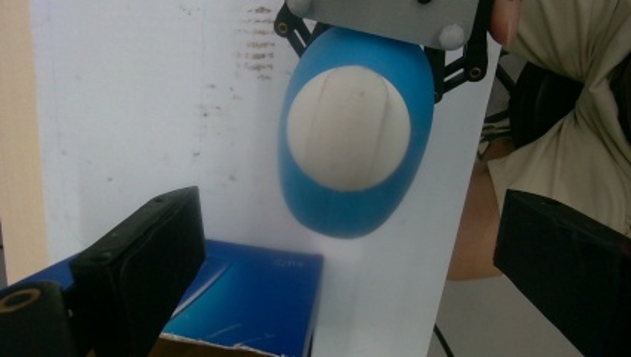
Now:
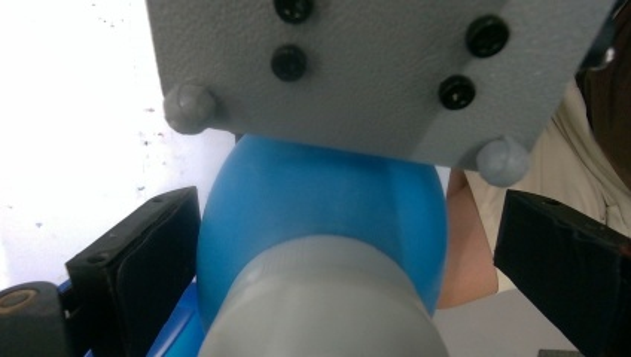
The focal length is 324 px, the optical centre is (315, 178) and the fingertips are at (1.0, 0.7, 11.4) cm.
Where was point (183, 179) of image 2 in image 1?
[233, 148]
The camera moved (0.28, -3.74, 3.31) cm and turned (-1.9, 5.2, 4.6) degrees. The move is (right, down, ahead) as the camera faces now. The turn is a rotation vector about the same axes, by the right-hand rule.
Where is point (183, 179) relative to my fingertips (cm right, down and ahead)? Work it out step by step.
In image 1: (233, 148)
Lens distortion: small
Without the rotation = (233, 148) rotated by (1.9, -5.2, -4.6) degrees = (198, 144)
Parallax in y = 144 − 179 = -35 px
Pixels from centre = 144 − 178 = -34 px
Depth = (focal length × move down − pixels from centre × move ahead) ÷ parallax = (324 × (-3.74) − (-34) × 3.31) ÷ (-35) = (-1211.76 − (-112.54)) ÷ (-35) = -1099.22 ÷ (-35) = 31.4 cm
Right of the camera = (x − centre x) × depth ÷ focal length = (183 − 315) × 31.4 ÷ 324 = -12.8 cm
Down from the camera = (y − centre y) × depth ÷ focal length = (179 − 178) × 31.4 ÷ 324 = 0.1 cm
From the fingertips = (right, down, depth) − fingertips = (-12.8, 0.1, 31.4) − (1.0, 0.7, 11.4) = (-13.8, -0.6, 20.0) cm
Would the fingertips close on that exact spot? no
